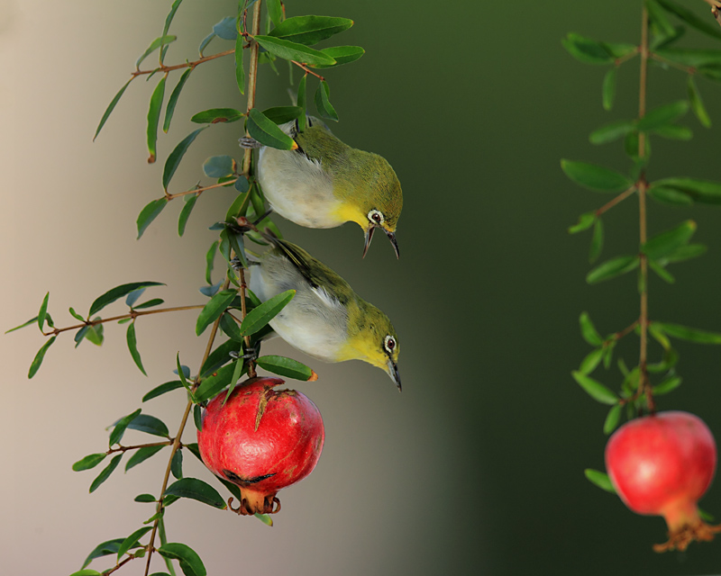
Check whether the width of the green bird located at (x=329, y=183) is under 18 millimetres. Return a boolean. false
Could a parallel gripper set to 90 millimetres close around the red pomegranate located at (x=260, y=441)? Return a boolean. true
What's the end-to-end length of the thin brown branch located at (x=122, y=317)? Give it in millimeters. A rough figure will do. 63
